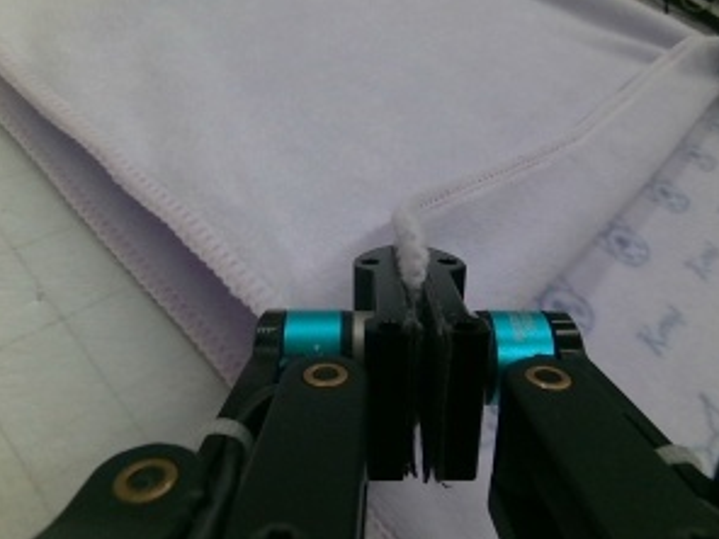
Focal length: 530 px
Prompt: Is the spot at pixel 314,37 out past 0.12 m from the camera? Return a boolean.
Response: True

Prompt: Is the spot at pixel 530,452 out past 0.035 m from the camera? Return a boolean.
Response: True

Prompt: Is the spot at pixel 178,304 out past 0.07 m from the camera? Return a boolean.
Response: True

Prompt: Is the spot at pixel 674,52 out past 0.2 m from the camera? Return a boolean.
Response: True

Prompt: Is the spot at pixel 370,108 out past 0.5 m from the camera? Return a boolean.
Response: False

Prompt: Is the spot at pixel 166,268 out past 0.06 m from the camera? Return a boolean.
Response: True

